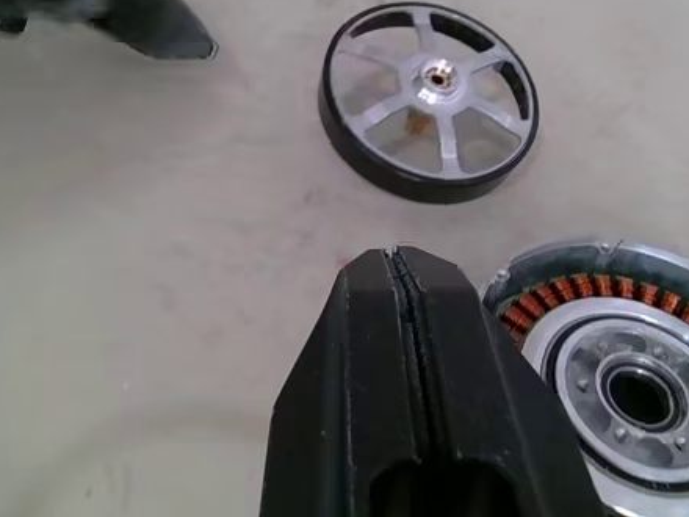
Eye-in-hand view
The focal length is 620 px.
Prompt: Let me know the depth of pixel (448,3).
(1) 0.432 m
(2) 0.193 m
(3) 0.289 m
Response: (3) 0.289 m

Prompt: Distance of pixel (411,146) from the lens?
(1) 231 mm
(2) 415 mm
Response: (1) 231 mm

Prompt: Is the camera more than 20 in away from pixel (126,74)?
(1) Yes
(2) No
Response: (2) No

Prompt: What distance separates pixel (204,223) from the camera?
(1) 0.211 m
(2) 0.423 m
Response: (1) 0.211 m

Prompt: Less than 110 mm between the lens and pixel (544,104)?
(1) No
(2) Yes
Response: (1) No

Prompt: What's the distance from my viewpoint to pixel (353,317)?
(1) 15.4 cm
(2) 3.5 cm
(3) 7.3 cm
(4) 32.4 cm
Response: (3) 7.3 cm

